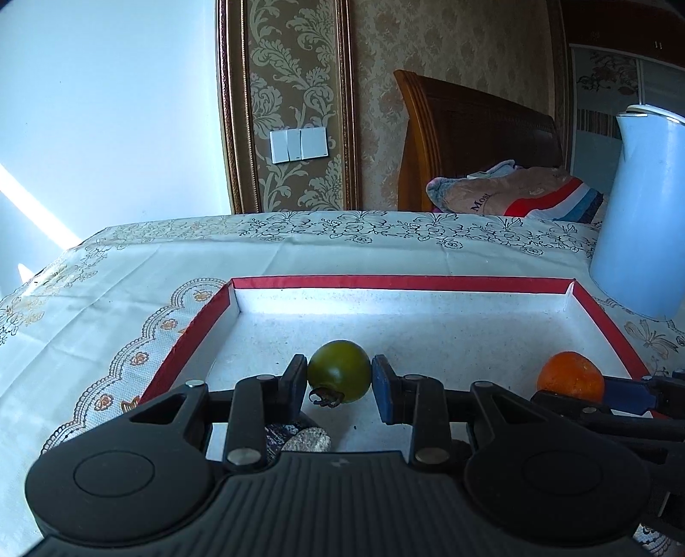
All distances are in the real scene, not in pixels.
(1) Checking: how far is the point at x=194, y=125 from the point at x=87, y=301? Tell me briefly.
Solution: approx 55.1 centimeters
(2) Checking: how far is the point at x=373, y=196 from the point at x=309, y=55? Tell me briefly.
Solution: approx 54.7 centimeters
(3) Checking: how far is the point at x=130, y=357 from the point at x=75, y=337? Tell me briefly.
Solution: approx 9.8 centimeters
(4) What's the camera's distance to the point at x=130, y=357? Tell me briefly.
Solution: Close to 22.6 centimeters.
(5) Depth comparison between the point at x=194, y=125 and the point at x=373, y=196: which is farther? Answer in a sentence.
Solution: That would be the point at x=373, y=196.
